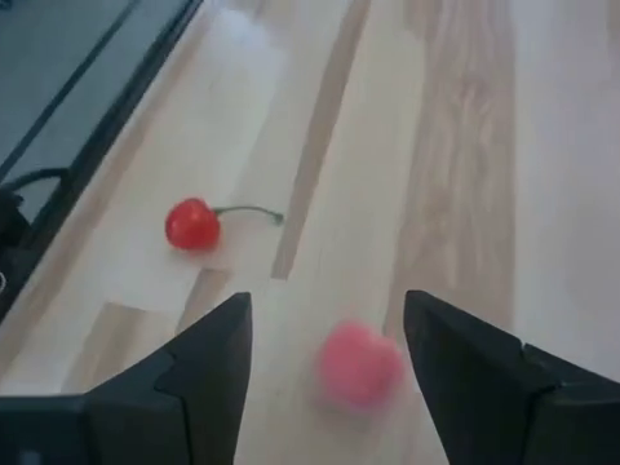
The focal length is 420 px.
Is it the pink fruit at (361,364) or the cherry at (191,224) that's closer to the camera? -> The pink fruit
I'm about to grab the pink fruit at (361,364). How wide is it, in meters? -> 0.028m
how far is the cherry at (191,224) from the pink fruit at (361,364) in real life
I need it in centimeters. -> 10.0cm
